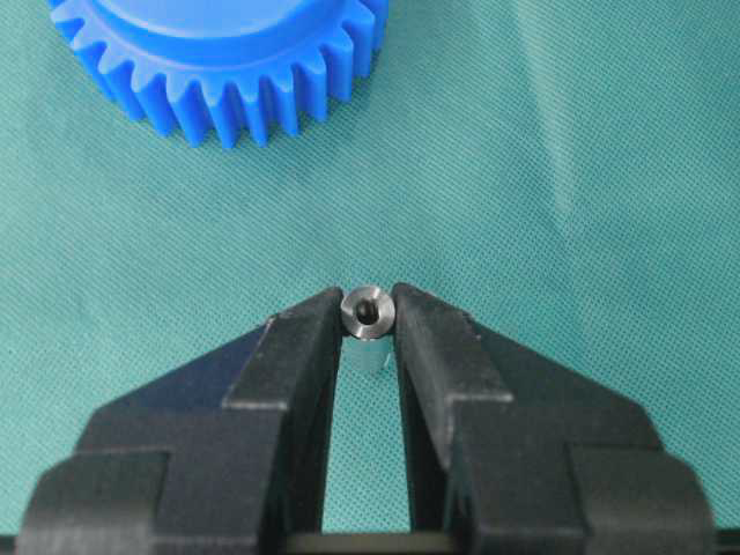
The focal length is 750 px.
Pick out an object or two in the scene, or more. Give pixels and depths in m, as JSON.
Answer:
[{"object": "shaft", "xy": [367, 315], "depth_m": 0.160}]

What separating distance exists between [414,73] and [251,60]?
0.05 m

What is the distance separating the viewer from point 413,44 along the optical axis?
20.3cm

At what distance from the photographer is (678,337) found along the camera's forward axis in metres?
0.19

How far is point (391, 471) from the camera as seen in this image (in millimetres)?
179

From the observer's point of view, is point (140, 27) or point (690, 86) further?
point (690, 86)

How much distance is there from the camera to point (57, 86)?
19.8 centimetres

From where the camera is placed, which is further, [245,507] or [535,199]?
[535,199]

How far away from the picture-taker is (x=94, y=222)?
0.625 feet

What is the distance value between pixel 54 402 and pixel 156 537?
125mm

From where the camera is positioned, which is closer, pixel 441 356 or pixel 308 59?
pixel 441 356

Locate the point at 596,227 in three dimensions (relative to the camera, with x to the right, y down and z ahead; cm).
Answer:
(5.9, -1.6, 19.3)

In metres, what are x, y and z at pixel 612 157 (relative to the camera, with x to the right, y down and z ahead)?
(0.065, -0.034, 0.198)

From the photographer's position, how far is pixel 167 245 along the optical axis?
19.0 centimetres

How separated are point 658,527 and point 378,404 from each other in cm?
11.5

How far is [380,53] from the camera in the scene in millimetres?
203

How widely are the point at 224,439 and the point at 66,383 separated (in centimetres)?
11.5

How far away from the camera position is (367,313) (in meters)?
0.16
